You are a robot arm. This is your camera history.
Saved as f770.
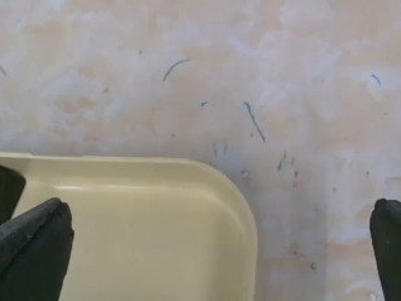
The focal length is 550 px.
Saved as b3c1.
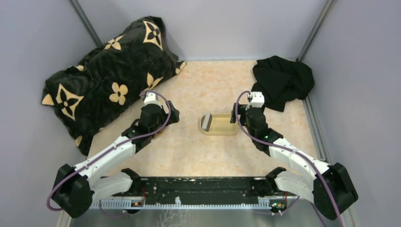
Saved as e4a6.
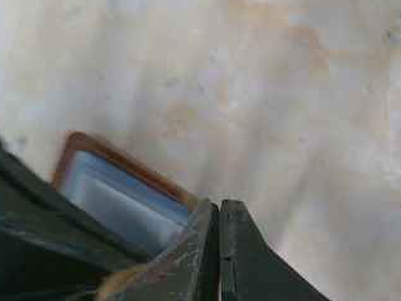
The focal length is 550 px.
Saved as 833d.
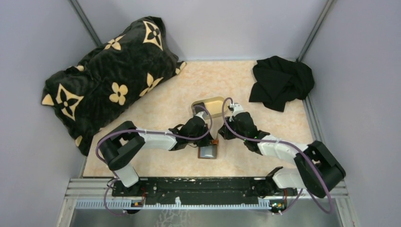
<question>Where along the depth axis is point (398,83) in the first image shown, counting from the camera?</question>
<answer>27.3 cm</answer>
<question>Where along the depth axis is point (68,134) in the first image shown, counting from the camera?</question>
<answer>30.6 cm</answer>
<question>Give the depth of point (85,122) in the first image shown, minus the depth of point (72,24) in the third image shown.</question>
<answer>6.5 cm</answer>
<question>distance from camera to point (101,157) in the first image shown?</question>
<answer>27.5 cm</answer>
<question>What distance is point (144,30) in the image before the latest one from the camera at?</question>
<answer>22.2 cm</answer>
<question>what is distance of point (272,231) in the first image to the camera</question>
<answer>26.8 cm</answer>
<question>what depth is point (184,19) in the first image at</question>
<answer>30.9 cm</answer>
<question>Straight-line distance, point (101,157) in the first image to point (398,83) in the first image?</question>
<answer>15.5 cm</answer>
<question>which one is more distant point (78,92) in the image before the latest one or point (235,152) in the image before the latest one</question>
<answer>point (78,92) in the image before the latest one</answer>
